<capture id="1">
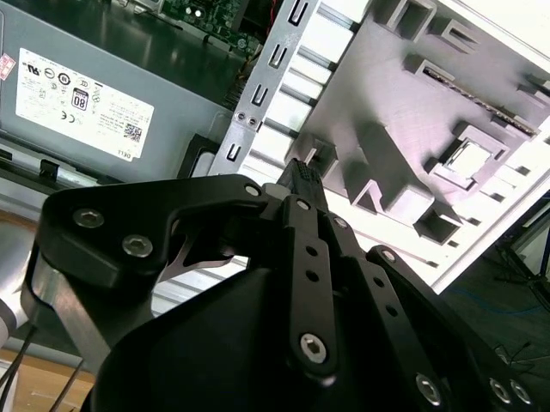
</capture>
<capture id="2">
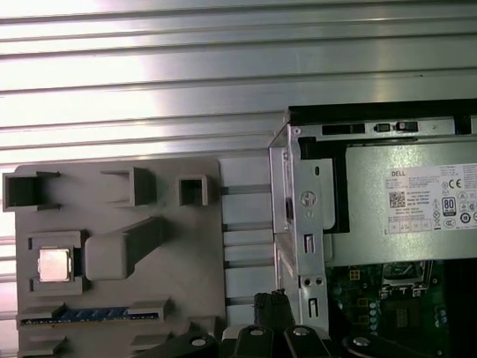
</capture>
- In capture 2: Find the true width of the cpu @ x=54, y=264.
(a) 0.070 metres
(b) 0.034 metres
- b
